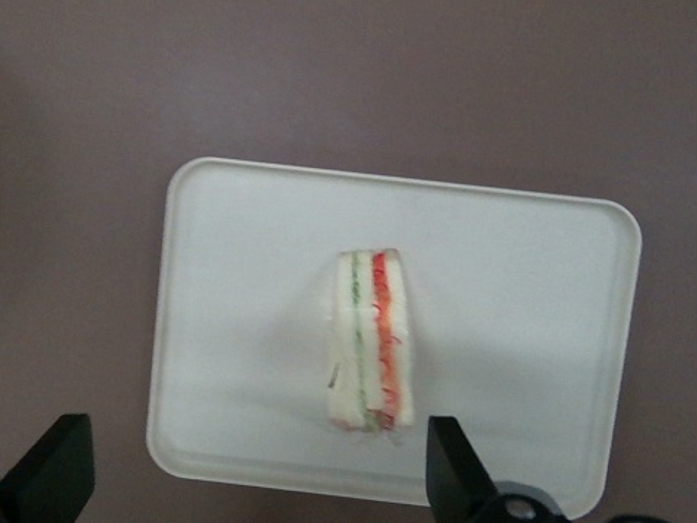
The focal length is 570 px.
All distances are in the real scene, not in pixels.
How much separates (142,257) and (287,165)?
142 millimetres

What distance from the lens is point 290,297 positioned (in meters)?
0.465

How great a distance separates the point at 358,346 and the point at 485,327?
0.413ft

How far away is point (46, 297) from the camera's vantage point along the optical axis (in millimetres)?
455

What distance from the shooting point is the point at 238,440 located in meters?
0.474

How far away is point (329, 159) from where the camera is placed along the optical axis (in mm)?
457

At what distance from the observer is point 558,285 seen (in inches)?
18.70

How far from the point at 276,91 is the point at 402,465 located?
1.067 feet

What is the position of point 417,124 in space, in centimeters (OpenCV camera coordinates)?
(5.5, -11.0, 45.8)

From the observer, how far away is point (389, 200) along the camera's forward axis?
1.515 ft

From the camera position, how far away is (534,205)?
18.43 inches

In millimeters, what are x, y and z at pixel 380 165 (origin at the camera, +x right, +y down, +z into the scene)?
(25, -78, 460)

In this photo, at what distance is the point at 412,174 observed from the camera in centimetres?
46.2

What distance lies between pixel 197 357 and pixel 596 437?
13.26 inches

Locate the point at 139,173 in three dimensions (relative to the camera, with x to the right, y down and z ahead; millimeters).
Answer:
(-171, -72, 450)

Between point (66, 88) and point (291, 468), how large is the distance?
0.365 m

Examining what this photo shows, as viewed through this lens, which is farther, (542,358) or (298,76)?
(542,358)

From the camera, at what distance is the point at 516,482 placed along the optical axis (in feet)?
1.601

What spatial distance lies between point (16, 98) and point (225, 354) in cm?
27.1

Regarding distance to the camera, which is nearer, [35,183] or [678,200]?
[35,183]
